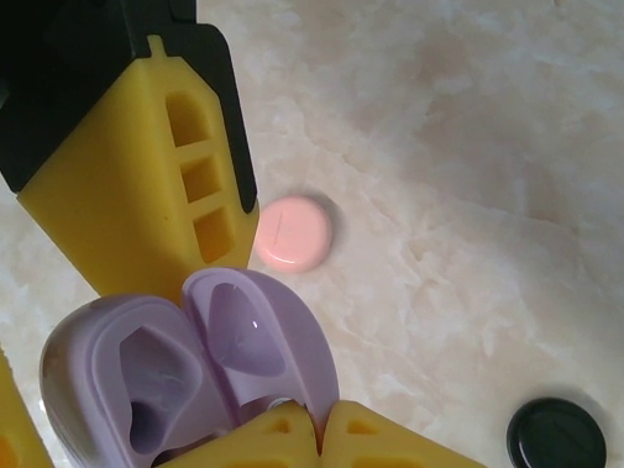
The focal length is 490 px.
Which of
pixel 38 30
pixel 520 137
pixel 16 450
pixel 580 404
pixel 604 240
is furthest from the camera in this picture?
pixel 520 137

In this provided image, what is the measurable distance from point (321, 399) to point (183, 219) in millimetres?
42

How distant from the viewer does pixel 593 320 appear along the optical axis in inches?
11.04

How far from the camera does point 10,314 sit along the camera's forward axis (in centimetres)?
32.2

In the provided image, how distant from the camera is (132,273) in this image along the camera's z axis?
0.10 m

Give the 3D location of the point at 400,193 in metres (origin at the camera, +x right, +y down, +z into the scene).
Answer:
(0.058, -0.026, 0.317)

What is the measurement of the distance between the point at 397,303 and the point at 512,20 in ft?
0.73

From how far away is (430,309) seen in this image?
0.29 m

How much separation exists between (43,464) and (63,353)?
0.02m

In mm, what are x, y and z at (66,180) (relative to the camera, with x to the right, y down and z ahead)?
(-54, -12, 107)

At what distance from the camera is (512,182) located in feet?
1.02

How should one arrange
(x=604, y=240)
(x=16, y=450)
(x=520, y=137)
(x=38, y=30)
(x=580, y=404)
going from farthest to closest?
(x=520, y=137)
(x=604, y=240)
(x=580, y=404)
(x=38, y=30)
(x=16, y=450)

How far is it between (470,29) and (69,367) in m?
0.35

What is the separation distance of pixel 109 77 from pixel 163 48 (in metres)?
0.01

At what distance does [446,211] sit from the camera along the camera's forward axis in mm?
310

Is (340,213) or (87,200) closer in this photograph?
(87,200)

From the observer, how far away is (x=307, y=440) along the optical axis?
0.07 m

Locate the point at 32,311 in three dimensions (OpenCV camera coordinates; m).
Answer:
(-0.185, 0.052, 0.321)

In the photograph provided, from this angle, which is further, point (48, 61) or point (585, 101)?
point (585, 101)

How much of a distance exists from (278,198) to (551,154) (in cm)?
18.1

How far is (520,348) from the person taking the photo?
0.920ft

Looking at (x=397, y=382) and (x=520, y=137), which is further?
(x=520, y=137)

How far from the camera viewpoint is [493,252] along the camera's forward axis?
299mm
